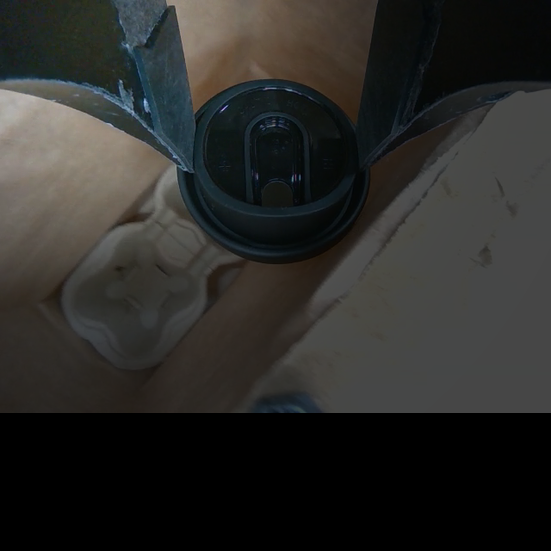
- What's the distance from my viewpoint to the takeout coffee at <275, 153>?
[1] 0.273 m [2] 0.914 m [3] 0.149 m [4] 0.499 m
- [3]
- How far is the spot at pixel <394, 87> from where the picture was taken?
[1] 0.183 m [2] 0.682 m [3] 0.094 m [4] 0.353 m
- [3]
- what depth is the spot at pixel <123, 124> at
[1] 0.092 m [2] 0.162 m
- [1]
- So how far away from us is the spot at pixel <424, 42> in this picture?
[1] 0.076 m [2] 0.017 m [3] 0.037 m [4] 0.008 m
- [1]
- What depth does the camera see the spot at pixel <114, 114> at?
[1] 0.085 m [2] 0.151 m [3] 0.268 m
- [1]
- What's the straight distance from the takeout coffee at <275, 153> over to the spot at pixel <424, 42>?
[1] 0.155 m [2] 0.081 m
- [2]
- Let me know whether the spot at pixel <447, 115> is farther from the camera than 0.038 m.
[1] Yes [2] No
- [1]
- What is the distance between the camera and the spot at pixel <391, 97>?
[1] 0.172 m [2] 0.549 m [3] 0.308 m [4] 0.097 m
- [4]
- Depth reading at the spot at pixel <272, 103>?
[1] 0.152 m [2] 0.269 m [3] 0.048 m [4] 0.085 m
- [1]
